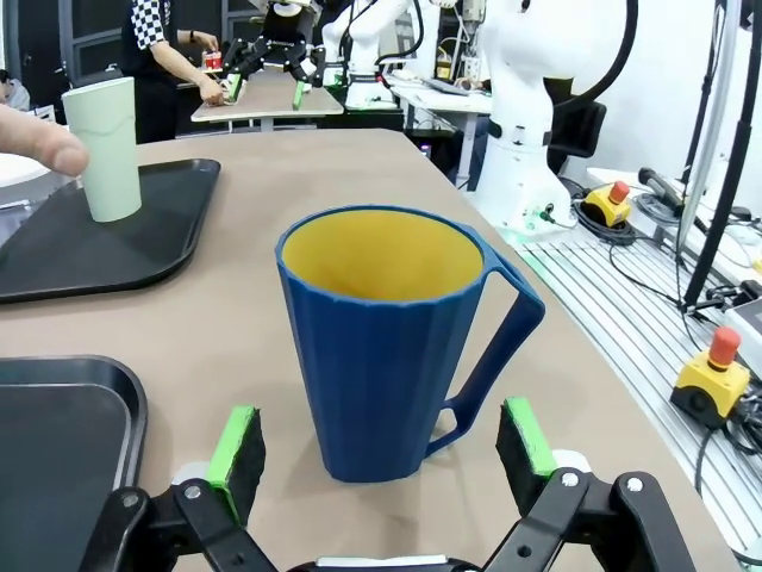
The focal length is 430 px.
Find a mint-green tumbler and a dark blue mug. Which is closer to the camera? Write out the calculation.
Mint-green tumbler: pixel (102, 148), depth ≈ 37.9 cm
Dark blue mug: pixel (387, 352), depth ≈ 13.6 cm
Compare the depths: 13.6 < 37.9
Closer to the camera: dark blue mug
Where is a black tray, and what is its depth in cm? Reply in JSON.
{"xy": [143, 244], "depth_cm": 37.6}
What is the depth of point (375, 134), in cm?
78.5
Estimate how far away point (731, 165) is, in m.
0.399
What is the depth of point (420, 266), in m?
0.186
